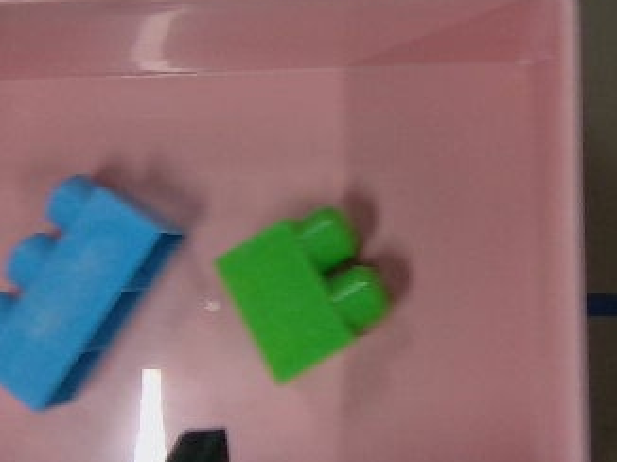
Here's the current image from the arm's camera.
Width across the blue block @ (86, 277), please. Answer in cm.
5.9
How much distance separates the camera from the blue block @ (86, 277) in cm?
39.2
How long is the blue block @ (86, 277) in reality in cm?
9.7
